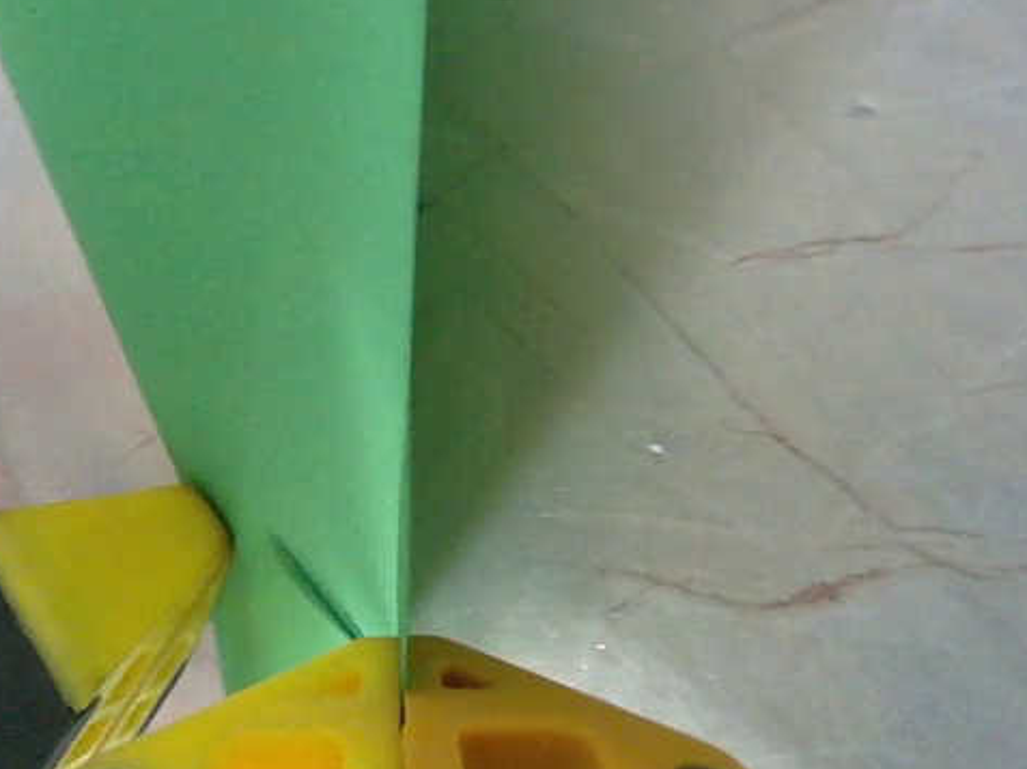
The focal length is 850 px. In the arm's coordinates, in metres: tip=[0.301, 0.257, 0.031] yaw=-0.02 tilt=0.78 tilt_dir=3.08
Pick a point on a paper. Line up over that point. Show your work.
Paper: pixel (248, 233)
Spot straight below the gripper: (512, 598)
Gap right in the image ≈ -0.042 m
Gap up in the image ≈ 0.040 m
Image right, in the arm's axes = (cos(yaw), sin(yaw)) = (cos(-0.02), sin(-0.02)) = (1.000, -0.020)
Image up, in the arm's axes = (-sin(yaw), cos(yaw)) = (0.020, 1.000)
Move = gap right × image right + gap up × image up = -0.042 × (1.000, -0.020) + 0.040 × (0.020, 1.000) = (-0.041, 0.041) m
Target = tip + move = (0.301, 0.257) + (-0.041, 0.041) = (0.260, 0.298) m
Length of the move = √((-0.041)² + 0.041²) = 0.058 m
Lined up before moving (within 0.02 m)? 0.058 ≥ 0.02, so no
